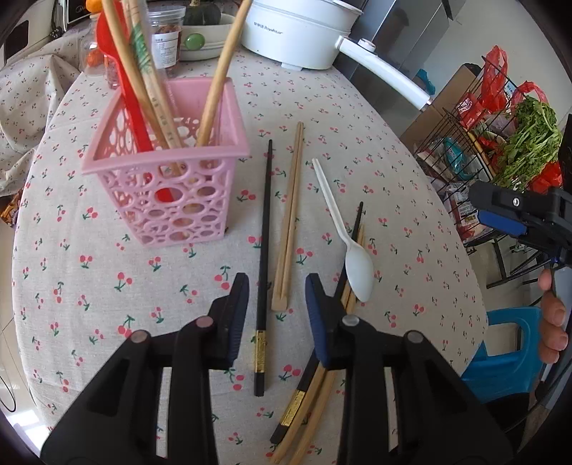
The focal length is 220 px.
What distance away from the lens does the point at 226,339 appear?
0.072m

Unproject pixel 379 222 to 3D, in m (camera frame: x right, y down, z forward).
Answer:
(0.118, -0.003, 0.232)

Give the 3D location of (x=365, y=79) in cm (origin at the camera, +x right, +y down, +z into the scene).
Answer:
(29.2, -47.5, 55.9)

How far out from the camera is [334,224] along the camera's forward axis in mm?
211

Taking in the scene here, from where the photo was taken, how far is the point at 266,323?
0.152 metres

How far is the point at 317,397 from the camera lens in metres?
0.127

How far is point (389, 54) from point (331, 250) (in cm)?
71.8

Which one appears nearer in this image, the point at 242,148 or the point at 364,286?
the point at 242,148

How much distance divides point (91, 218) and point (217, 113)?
143 mm

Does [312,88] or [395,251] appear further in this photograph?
[312,88]

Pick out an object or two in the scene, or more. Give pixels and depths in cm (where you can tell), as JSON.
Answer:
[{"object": "blue stool", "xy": [508, 351]}, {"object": "gold band", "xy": [260, 352]}, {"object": "pink perforated basket", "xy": [168, 200], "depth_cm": 11.0}, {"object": "white plastic spoon", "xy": [358, 268], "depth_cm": 17.9}]

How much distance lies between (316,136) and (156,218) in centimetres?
22.7

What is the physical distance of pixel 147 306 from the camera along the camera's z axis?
0.132 meters

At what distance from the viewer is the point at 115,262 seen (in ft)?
0.452

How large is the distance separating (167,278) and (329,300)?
118 millimetres

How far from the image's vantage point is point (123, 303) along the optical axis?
12.7 centimetres

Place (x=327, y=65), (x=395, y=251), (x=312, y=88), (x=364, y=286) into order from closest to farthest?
(x=364, y=286), (x=395, y=251), (x=312, y=88), (x=327, y=65)

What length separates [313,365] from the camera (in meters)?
0.141
